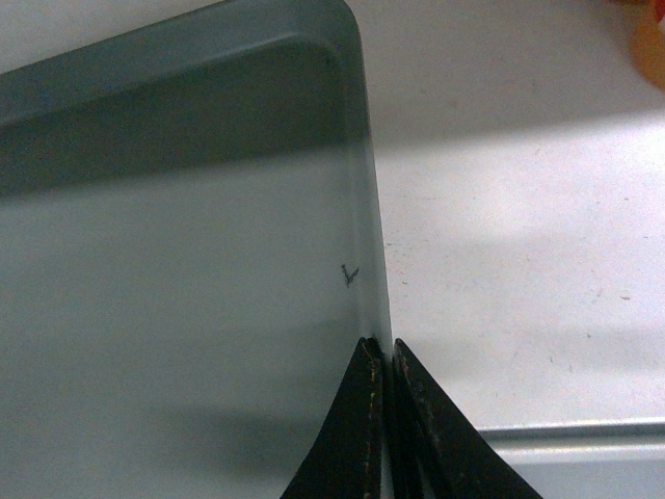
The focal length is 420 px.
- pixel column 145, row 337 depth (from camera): 0.125 m.
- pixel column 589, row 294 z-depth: 0.171 m.
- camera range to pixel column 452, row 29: 0.232 m.
